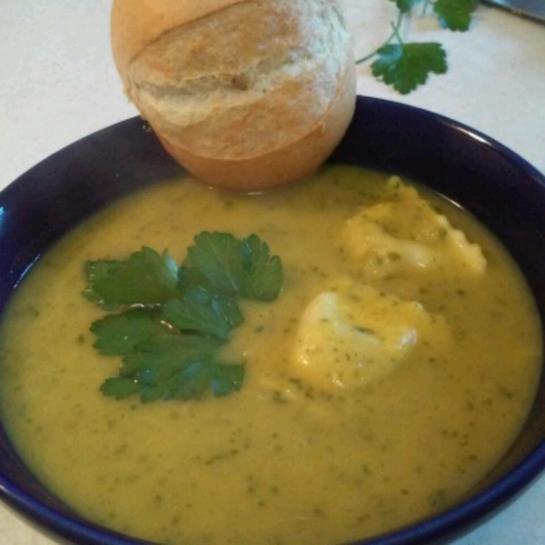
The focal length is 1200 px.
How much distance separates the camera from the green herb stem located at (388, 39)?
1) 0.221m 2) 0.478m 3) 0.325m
2
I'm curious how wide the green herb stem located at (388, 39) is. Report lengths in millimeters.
2mm
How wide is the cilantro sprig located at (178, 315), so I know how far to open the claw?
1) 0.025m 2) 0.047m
2
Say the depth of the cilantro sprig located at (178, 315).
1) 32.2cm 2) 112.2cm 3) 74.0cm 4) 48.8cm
1
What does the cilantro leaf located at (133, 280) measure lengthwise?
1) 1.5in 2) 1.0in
2
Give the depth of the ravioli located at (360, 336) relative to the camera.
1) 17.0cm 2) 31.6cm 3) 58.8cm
2
